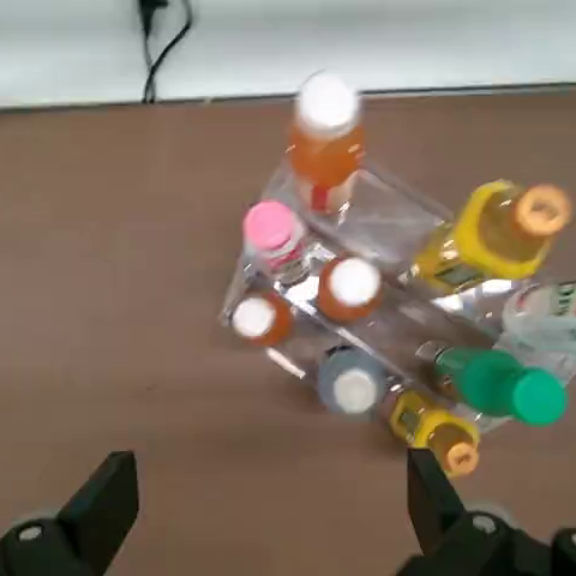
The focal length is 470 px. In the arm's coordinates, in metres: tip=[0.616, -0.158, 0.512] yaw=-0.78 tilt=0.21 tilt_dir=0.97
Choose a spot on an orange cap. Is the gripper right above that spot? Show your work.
Orange cap: pixel (544, 207)
Going straight down, the gripper lands at: (311, 361)
Offset right in the picture ≈ 0.148 m
Offset up in the picture ≈ 0.112 m
Picture right, in the arm's axes = (cos(yaw), sin(yaw)) = (cos(-0.78), sin(-0.78)) = (0.711, -0.703)
Picture up, in the arm's axes = (-sin(yaw), cos(yaw)) = (0.703, 0.711)
Move = offset right × picture right + offset up × picture up = 0.148 × (0.711, -0.703) + 0.112 × (0.703, 0.711) = (0.184, -0.024) m
Goal = tip + move = (0.616, -0.158) + (0.184, -0.024) = (0.800, -0.182) m
Length of the move = √(0.184² + (-0.024)²) = 0.186 m
Lined up (within 0.02 m)? 0.186 ≥ 0.02, so no
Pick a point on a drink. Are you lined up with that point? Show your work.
Drink: pixel (328, 135)
Going straight down, the gripper lands at: (311, 361)
Offset right in the picture ≈ 0.022 m
Offset up in the picture ≈ 0.168 m
Picture right, in the arm's axes = (cos(yaw), sin(yaw)) = (cos(-0.78), sin(-0.78)) = (0.711, -0.703)
Picture up, in the arm's axes = (-sin(yaw), cos(yaw)) = (0.703, 0.711)
Move = offset right × picture right + offset up × picture up = 0.022 × (0.711, -0.703) + 0.168 × (0.703, 0.711) = (0.134, 0.104) m
Goal = tip + move = (0.616, -0.158) + (0.134, 0.104) = (0.750, -0.054) m
Length of the move = √(0.134² + 0.104²) = 0.170 m
Lined up (within 0.02 m)? 0.170 ≥ 0.02, so no
